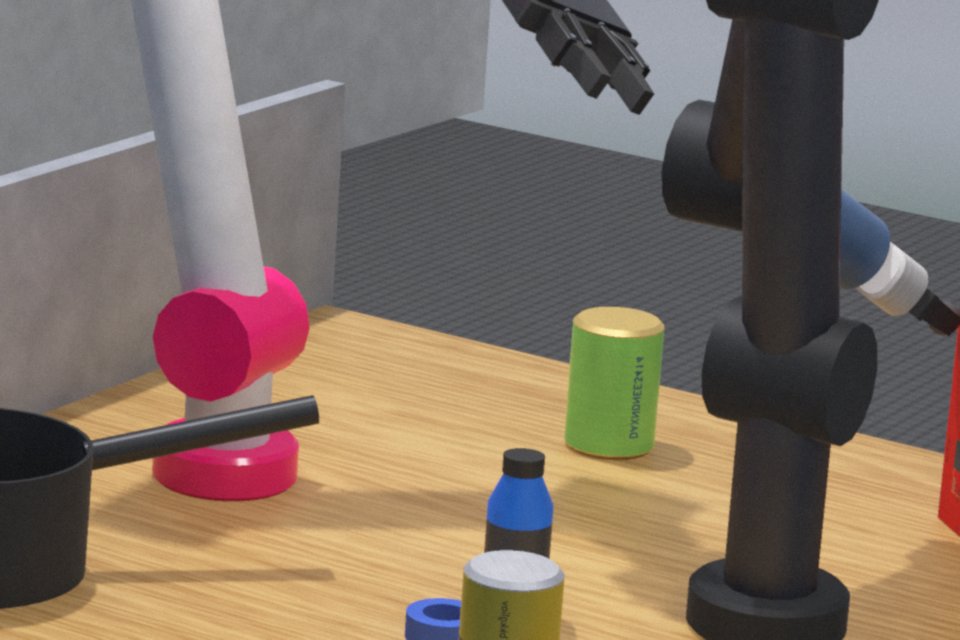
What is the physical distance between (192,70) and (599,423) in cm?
46.0

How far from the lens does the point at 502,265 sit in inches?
272.40

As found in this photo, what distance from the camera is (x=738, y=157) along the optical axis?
104.44 inches

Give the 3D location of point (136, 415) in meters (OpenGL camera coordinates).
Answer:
(-0.281, -0.078, -3.062)

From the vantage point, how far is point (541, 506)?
2.653m

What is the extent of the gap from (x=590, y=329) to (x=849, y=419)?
1.383ft

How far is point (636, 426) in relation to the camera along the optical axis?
302.7 cm

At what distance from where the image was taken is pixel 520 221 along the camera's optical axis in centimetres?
722.3

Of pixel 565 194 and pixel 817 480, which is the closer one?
pixel 817 480

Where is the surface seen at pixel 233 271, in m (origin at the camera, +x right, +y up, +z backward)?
(-0.188, 0.037, -2.854)

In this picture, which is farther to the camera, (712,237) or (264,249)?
(712,237)

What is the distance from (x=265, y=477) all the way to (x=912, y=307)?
0.512 metres

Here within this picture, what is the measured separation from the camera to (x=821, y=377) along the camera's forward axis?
258.3 centimetres

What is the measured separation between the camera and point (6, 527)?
2.615 metres

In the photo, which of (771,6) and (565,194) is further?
(565,194)

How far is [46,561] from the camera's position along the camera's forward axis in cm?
264.3

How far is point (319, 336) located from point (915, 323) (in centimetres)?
355.4
